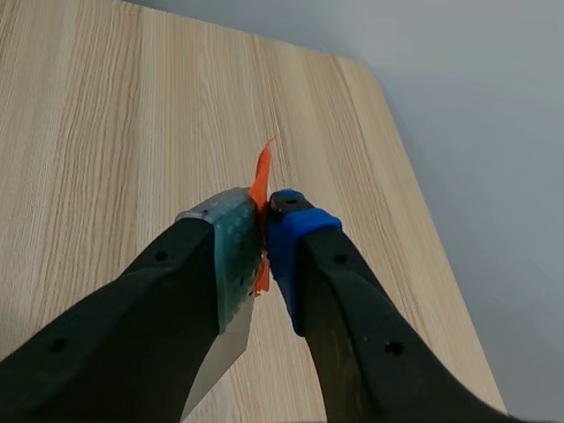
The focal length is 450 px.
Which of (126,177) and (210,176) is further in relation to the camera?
(210,176)

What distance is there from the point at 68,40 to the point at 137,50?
8.1 centimetres

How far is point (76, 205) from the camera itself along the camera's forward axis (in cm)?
44.4

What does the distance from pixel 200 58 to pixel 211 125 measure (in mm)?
127

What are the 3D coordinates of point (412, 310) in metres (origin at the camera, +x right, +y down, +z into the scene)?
(0.154, 0.117, 0.526)

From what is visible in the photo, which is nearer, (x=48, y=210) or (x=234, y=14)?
(x=48, y=210)

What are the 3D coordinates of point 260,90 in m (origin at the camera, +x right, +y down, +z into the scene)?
(-0.030, -0.173, 0.638)

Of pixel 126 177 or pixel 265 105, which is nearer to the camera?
pixel 126 177

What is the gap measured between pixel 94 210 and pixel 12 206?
0.228ft

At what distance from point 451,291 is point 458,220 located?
38.7 cm

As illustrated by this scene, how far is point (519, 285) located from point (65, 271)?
90.0 cm

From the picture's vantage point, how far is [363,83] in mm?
749

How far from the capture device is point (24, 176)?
0.440 metres

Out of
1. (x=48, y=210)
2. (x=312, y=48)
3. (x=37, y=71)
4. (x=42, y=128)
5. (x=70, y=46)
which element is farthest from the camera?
(x=312, y=48)

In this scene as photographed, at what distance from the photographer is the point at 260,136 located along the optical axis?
1.929 feet

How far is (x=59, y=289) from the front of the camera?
39.7cm

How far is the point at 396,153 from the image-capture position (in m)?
0.679

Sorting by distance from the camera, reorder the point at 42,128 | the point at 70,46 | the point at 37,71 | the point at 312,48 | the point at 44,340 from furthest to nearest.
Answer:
the point at 312,48 → the point at 70,46 → the point at 37,71 → the point at 42,128 → the point at 44,340

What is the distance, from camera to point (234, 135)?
57.2 centimetres

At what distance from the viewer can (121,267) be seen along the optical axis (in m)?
0.427

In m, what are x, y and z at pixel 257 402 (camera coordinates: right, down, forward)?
(-0.022, 0.170, 0.405)

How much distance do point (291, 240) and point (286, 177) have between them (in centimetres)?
46.3

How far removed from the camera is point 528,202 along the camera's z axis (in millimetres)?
819
